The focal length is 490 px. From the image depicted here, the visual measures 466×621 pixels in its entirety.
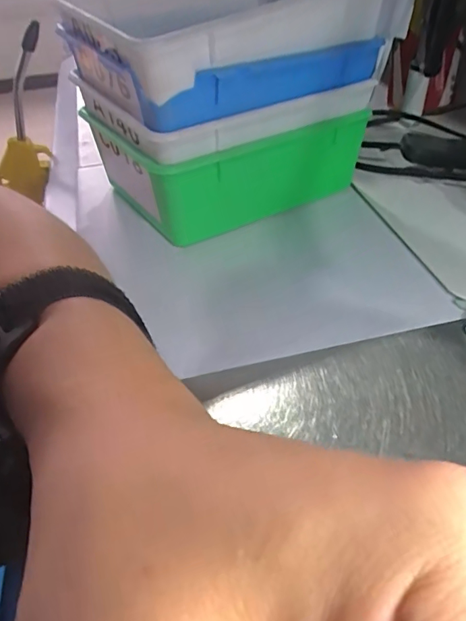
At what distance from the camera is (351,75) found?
1.036ft

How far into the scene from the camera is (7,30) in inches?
13.71

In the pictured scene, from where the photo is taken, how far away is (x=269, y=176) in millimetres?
330

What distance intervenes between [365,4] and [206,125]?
0.12 metres

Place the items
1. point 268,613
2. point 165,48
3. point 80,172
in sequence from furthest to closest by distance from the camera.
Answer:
point 80,172 → point 165,48 → point 268,613

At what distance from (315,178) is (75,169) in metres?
0.22

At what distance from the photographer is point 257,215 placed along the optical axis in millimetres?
352

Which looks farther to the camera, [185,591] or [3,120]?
[3,120]

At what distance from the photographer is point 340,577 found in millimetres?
63

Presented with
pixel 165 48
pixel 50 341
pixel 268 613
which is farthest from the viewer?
pixel 165 48

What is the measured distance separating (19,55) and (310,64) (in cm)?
26.0

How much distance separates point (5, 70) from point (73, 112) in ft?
0.42

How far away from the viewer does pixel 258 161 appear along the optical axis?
314mm

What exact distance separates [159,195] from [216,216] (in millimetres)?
46

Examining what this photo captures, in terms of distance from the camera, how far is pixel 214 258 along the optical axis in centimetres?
40.2

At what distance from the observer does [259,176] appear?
0.33 metres

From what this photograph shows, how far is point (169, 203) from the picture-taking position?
302mm

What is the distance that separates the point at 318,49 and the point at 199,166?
99 mm

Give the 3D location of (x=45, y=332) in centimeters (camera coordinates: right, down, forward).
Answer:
(-5.5, 0.6, 14.3)

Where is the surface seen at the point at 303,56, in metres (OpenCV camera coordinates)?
(0.041, -0.148, 0.285)

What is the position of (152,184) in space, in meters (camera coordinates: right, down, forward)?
(-0.049, -0.077, 0.295)

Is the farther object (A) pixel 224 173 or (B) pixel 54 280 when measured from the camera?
(A) pixel 224 173

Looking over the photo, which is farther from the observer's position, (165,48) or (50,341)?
(165,48)
